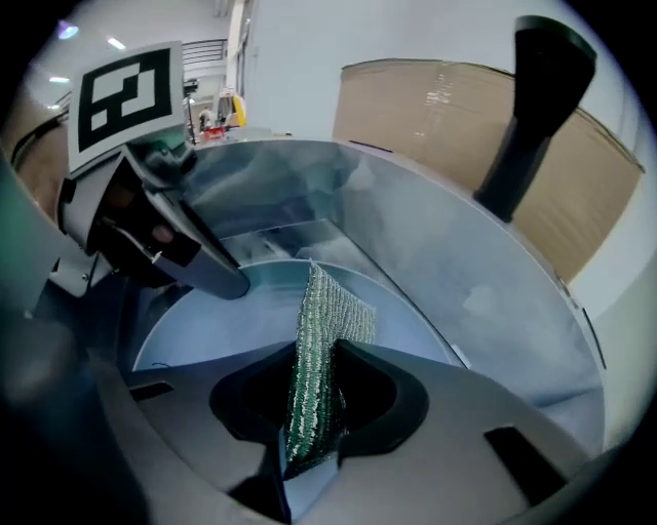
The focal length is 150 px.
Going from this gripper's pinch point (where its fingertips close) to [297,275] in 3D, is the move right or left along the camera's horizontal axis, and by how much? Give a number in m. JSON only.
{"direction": "left", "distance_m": 0.024}

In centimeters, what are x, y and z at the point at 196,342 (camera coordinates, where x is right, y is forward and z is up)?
(-11.3, 10.1, -6.9)

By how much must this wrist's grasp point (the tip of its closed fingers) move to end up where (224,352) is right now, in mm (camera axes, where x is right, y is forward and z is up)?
(-89, 10, -30)

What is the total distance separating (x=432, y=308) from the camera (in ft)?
0.51

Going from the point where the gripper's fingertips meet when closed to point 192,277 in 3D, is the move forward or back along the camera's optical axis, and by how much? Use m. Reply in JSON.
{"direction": "back", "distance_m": 0.022}

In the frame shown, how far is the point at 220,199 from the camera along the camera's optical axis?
0.16 meters

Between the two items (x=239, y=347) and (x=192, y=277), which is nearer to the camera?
(x=192, y=277)

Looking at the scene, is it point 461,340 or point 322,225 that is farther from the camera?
point 322,225

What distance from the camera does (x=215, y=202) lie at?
159 mm

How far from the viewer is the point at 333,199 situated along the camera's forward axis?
0.25m

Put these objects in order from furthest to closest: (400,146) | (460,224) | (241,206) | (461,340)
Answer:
(400,146) > (241,206) > (461,340) > (460,224)

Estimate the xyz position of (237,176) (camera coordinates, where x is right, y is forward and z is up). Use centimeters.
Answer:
(-10.7, 15.6, 10.1)

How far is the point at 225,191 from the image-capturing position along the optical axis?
0.16 metres

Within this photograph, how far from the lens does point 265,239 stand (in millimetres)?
217

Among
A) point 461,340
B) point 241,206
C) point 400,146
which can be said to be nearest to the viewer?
point 461,340

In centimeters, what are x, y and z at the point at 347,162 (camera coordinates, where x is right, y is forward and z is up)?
(2.7, 19.2, 13.7)

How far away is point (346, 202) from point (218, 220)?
0.18 m

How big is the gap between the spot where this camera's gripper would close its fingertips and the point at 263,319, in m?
0.06

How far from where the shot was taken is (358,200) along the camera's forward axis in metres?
0.20

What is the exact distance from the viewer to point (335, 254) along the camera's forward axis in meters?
0.22

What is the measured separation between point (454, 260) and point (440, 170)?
17.7 cm

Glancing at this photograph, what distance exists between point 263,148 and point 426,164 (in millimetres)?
251

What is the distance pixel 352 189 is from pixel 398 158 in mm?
79

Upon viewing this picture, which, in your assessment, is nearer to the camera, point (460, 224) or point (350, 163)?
point (460, 224)

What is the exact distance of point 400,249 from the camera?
17.2 centimetres

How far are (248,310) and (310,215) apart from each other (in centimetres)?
18.5
